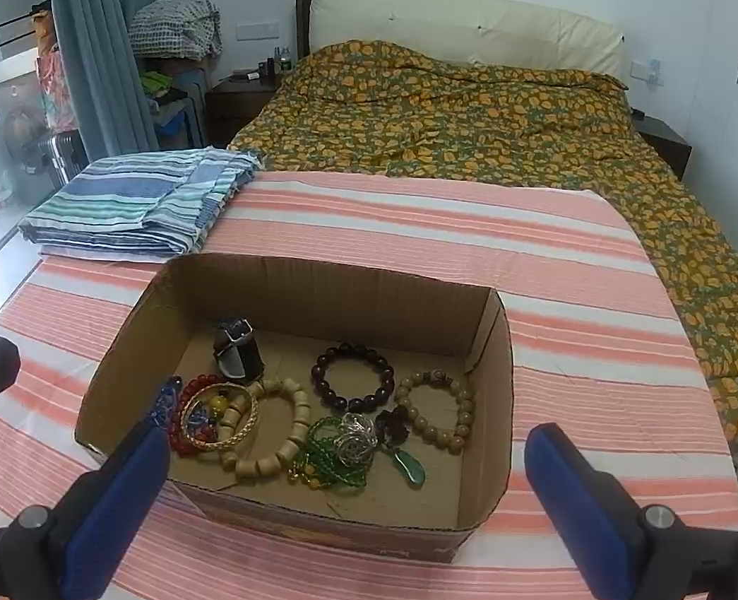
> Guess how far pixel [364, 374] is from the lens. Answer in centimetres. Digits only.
38.1
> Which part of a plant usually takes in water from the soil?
The roots
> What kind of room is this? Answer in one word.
Bedroom
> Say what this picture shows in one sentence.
The picture shows a gripper in front of an open cardboard box of bracelets and other jewelry, with a bed in the background.
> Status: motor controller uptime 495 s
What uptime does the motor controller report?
The motor controller reports an uptime of 495 s.
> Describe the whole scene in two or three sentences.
An open cardboard box holding beaded bracelets and other jewelry sits on a pink and white striped cloth, with a folded striped cloth beside it. Behind it is a bed with a dark green and orange patterned cover and a cream headboard. Two gripper fingers with blue pads show at the bottom corners.
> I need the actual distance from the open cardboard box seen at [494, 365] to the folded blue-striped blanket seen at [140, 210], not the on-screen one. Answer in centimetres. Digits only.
46.4
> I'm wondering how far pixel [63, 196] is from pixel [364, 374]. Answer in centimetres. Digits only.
54.2
